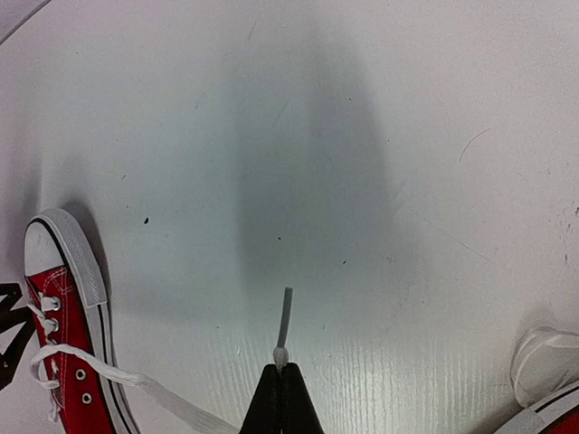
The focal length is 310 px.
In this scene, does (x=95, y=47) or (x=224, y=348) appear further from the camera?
(x=95, y=47)

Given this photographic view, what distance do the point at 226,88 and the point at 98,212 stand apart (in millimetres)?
143

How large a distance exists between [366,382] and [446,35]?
23.9 cm

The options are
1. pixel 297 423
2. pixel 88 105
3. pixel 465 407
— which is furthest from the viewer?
pixel 88 105

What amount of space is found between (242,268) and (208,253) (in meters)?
0.026

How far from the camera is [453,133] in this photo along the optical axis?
0.555 feet

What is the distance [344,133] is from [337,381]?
0.506ft

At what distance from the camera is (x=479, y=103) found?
6.53 inches

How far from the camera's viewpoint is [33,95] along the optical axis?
10.65 inches

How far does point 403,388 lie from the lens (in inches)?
6.49

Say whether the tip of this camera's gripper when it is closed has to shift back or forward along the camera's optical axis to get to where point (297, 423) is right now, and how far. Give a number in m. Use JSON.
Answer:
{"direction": "back", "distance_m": 0.033}

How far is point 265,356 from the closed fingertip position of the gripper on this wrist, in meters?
0.100

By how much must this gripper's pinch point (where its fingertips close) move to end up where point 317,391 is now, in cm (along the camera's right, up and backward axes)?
(2.0, -6.0, -8.3)

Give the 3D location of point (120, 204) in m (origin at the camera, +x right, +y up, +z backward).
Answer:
(-0.126, 0.010, -0.220)

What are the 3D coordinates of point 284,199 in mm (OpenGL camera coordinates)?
(1, 11, -191)

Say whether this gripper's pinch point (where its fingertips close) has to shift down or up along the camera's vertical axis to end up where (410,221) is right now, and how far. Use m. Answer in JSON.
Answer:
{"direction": "up", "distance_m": 0.049}

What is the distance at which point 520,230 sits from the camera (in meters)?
0.155

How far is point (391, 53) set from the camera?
18.1cm

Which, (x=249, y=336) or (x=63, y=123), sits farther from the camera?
(x=63, y=123)

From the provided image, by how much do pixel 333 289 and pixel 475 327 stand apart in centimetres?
9.4

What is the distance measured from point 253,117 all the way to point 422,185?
0.116 m

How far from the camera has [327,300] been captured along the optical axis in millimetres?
180

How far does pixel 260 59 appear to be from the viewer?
20.2 cm

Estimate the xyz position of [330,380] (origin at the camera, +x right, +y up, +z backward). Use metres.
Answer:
(0.030, -0.102, -0.175)

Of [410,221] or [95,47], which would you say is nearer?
[410,221]

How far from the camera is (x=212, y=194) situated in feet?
0.663

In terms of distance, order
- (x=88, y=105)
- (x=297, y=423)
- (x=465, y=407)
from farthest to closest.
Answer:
(x=88, y=105) > (x=465, y=407) > (x=297, y=423)
